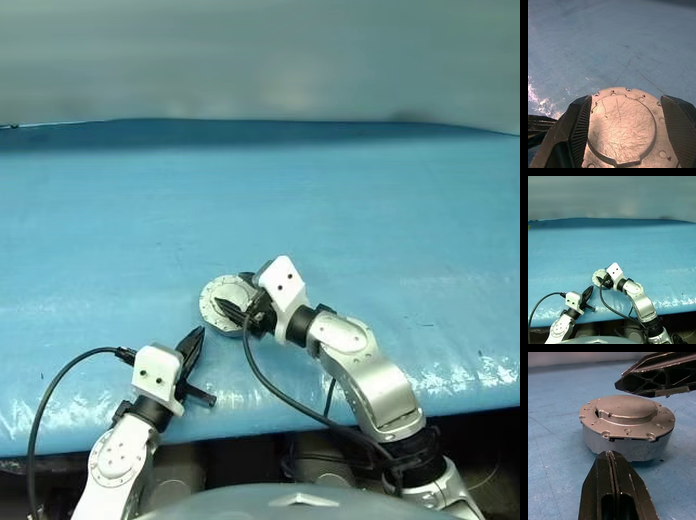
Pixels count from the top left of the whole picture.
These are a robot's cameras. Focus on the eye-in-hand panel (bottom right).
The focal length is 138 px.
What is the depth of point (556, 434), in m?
0.182
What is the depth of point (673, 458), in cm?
15.1
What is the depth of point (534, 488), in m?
0.119
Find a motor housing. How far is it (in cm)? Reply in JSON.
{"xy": [624, 445], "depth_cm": 11.7}
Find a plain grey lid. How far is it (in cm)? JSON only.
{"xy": [627, 410], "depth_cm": 13.7}
